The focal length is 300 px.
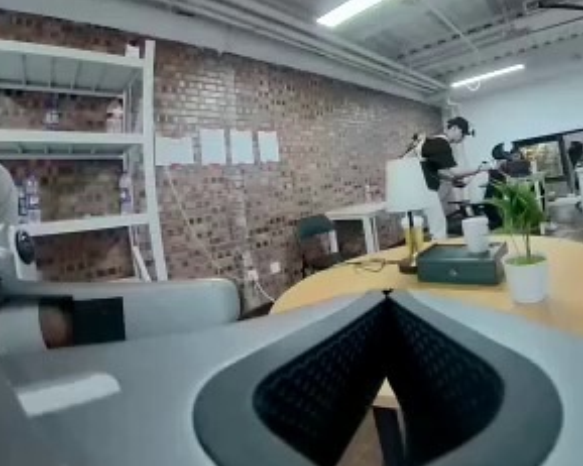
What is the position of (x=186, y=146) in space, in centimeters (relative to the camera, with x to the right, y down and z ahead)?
(-84.4, -63.9, 242.4)

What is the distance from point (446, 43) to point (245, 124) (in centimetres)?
275.4

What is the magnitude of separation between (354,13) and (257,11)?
812 mm

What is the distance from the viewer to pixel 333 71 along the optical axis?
3.301 m

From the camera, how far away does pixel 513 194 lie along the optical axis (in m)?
0.525

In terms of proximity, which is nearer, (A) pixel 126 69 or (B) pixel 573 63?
(A) pixel 126 69

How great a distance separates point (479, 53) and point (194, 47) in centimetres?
350.5

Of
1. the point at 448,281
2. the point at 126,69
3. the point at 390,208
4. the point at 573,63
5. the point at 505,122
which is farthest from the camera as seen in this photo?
the point at 505,122

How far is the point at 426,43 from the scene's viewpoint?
134.64 inches

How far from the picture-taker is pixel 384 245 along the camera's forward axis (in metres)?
3.943

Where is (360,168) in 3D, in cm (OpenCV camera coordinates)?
(82.2, -77.9, 368.2)

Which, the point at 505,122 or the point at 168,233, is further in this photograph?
the point at 505,122

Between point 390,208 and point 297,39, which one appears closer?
point 390,208

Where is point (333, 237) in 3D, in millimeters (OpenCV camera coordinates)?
(436, 50, 3298)

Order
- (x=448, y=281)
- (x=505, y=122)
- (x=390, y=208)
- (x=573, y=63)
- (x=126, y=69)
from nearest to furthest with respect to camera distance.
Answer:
1. (x=448, y=281)
2. (x=390, y=208)
3. (x=126, y=69)
4. (x=573, y=63)
5. (x=505, y=122)

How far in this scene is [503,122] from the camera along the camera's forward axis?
391.2 centimetres

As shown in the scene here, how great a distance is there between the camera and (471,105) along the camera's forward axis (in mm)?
4244

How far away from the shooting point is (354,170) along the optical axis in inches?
142.78

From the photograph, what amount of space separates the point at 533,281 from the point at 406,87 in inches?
180.03

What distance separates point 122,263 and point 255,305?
1.139 m

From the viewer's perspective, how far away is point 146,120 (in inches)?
64.06

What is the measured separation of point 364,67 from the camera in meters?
3.425

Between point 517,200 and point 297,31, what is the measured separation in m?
2.738
